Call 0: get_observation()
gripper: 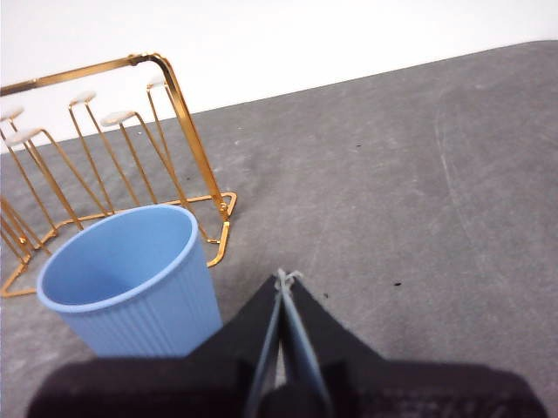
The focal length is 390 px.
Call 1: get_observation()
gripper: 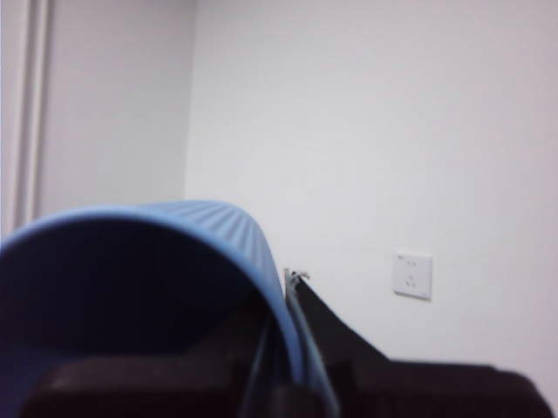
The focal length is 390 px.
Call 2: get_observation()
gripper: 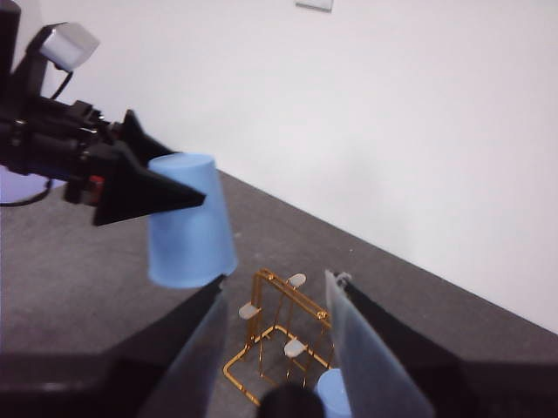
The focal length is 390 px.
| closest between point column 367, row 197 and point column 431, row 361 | point column 431, row 361 |
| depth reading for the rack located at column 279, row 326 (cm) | 68.3 |
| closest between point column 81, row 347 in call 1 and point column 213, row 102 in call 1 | point column 81, row 347 in call 1 |
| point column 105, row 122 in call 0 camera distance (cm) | 33.0 |
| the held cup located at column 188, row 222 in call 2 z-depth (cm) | 34.7 |
